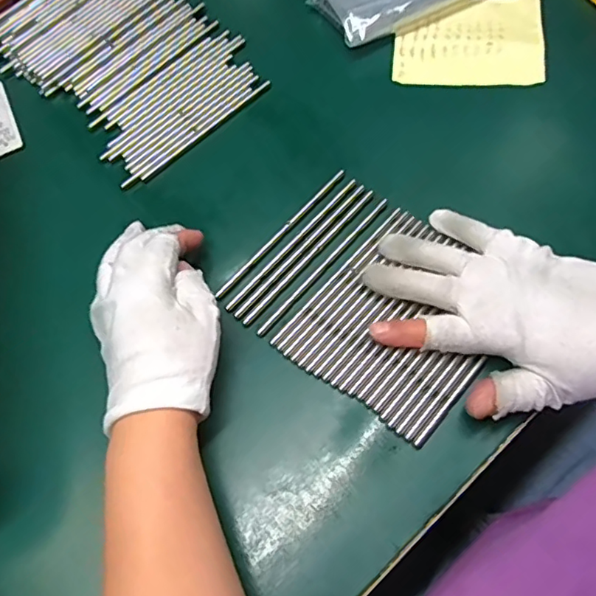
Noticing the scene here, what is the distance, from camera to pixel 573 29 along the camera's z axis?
0.45m

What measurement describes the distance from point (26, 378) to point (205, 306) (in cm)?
15.6

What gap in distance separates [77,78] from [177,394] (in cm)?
32.5

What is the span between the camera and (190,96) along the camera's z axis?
17.91 inches

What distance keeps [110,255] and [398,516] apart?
0.24m

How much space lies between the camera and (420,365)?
0.34m

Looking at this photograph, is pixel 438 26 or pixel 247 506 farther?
pixel 438 26

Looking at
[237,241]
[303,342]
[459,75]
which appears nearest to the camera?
[303,342]

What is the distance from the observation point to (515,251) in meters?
0.34

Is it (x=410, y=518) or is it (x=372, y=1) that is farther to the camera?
(x=372, y=1)

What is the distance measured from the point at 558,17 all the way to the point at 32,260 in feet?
1.55

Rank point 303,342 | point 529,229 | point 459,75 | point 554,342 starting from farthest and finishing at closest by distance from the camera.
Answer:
point 529,229, point 459,75, point 303,342, point 554,342

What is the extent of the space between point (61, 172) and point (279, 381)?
25.2 cm

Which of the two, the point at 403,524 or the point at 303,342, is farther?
the point at 303,342

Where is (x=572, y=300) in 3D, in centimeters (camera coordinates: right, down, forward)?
(15.6, 0.1, 30.5)

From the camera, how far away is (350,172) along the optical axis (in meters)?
0.41

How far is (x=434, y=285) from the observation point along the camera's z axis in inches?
13.24

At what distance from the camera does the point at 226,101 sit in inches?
17.70

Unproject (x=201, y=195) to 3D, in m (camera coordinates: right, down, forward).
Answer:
(-0.075, -0.080, 0.417)

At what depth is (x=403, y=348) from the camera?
341 mm

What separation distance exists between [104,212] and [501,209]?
384 mm

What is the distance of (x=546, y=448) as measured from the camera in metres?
0.50

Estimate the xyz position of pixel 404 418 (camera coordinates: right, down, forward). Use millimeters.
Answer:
(64, 73, 325)
